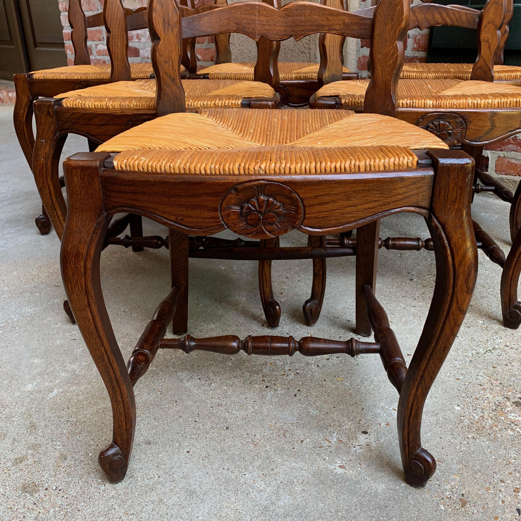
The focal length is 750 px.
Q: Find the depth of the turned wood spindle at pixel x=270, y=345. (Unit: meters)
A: approx. 1.122 m
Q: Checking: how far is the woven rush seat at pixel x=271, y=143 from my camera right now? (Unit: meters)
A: approx. 1.038 m
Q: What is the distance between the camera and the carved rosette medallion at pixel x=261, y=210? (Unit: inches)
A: approx. 35.0 in
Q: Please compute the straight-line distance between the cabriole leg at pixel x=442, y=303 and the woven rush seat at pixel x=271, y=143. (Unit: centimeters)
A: approx. 32.1 cm
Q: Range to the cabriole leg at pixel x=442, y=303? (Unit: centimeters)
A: approx. 93.1 cm
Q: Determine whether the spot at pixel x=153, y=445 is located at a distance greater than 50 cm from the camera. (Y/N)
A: Y
